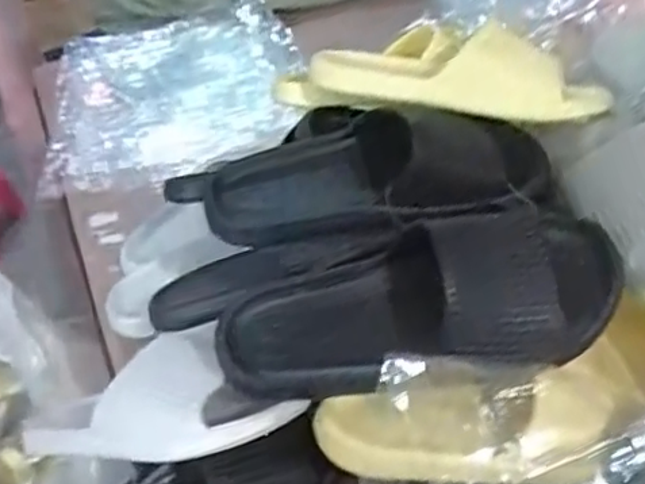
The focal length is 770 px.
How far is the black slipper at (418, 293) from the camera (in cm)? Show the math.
Opposite edges: (215, 334), (624, 272)
Physical span across the line of sight ≈ 28.7 cm
Apparent span = √((624 - 215)² + (334 - 272)²) = 414 px
Depth = focal length · physical span / apparent span = 770 · 28.7 / 414 = 53.4 cm
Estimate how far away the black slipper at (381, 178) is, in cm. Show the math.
Opposite edges: (203, 199), (543, 149)
Physical span across the line of sight ≈ 27.5 cm
Apparent span = √((543 - 203)² + (199 - 149)²) = 344 px
Depth = focal length · physical span / apparent span = 770 · 27.5 / 344 = 61.6 cm
